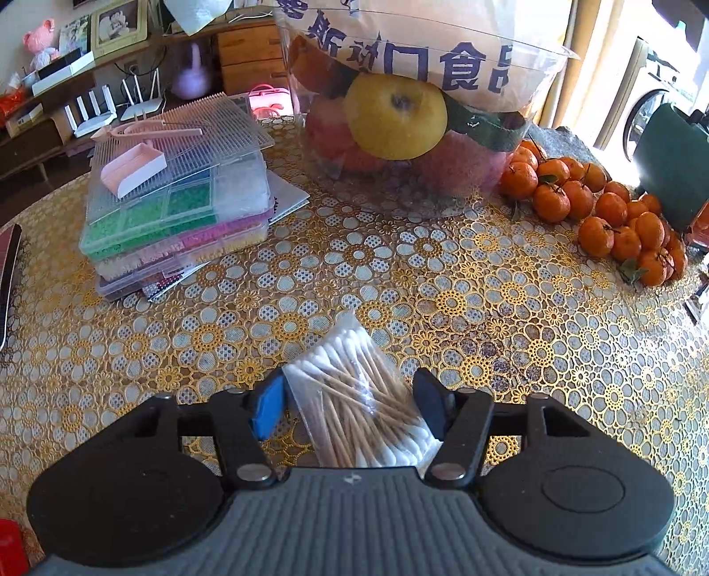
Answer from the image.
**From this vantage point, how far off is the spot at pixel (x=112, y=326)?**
Roughly 17.8 centimeters.

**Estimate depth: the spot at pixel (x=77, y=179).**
That's 27.8 centimeters.

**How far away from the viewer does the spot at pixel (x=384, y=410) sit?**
Approximately 13.6 centimeters.

